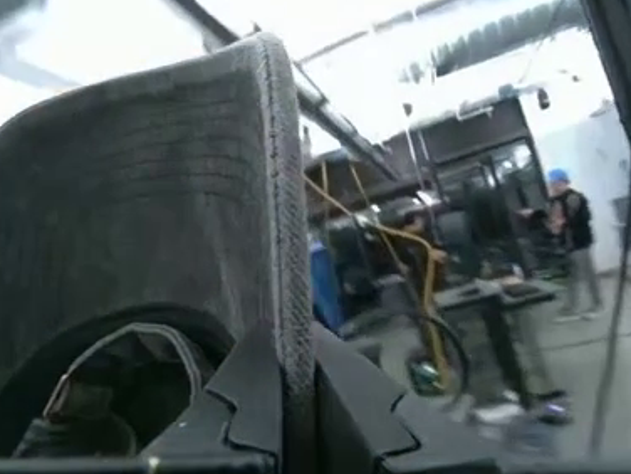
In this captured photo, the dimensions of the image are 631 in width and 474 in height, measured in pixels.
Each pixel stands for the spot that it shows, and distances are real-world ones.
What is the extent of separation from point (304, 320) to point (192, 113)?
0.083m

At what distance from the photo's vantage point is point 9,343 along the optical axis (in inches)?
6.13

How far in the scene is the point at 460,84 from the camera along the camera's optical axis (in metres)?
4.707

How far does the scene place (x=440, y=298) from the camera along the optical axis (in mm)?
3606

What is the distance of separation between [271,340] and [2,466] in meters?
0.062

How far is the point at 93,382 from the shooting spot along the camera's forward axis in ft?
0.509

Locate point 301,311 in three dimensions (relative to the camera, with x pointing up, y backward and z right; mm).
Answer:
(-12, -88, -3)

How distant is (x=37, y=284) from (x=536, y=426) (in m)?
1.440

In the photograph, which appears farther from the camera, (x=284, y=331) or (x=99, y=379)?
(x=99, y=379)

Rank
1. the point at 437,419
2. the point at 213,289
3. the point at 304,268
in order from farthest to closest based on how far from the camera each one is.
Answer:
the point at 213,289 → the point at 304,268 → the point at 437,419

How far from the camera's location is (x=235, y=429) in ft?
0.205

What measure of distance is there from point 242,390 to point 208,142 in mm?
88

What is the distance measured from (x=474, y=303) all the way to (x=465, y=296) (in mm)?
69

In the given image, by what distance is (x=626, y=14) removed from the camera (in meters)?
0.596

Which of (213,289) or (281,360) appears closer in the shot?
(281,360)

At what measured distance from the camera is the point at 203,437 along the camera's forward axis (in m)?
0.060

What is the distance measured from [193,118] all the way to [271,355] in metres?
0.084

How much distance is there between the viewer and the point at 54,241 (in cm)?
16.0

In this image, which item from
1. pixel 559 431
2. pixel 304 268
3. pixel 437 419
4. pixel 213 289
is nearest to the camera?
pixel 437 419

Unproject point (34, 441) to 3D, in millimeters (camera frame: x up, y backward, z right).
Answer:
(-60, -147, -82)

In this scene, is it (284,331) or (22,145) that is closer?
(284,331)

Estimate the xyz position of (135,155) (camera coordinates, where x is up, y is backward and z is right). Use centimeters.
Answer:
(2.4, -15.5, -5.3)

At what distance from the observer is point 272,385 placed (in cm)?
7.6
